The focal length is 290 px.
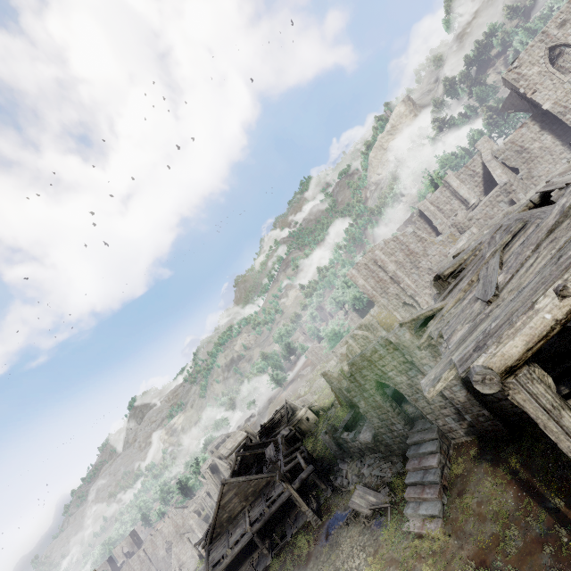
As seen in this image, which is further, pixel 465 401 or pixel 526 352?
pixel 465 401

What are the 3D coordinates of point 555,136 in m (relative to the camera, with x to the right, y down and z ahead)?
(25.35, -13.95, 26.81)

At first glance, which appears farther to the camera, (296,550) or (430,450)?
(296,550)

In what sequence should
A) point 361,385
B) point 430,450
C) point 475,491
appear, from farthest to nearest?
1. point 361,385
2. point 430,450
3. point 475,491

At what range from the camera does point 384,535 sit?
15.8 m

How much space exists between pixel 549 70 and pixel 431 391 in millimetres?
35172

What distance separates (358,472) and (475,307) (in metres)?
23.7

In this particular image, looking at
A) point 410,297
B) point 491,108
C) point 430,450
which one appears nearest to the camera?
point 430,450

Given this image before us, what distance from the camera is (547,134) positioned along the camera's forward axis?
2706cm

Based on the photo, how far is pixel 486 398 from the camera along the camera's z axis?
14812 mm

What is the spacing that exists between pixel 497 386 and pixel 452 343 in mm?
1325

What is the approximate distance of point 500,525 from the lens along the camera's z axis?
12.2m

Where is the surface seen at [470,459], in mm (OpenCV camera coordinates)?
(10091, 9508, 15562)

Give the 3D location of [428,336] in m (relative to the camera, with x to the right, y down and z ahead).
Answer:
(3.15, 1.13, 6.27)

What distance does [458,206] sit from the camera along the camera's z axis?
3747cm

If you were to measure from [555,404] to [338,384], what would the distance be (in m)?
27.0

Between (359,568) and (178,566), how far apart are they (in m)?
60.1

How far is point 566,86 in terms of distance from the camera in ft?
80.1

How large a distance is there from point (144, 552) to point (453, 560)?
246 feet

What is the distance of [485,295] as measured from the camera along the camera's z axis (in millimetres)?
4637

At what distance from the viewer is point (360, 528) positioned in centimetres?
1816

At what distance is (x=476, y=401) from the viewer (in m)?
14.8

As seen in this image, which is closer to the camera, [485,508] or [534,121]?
[485,508]
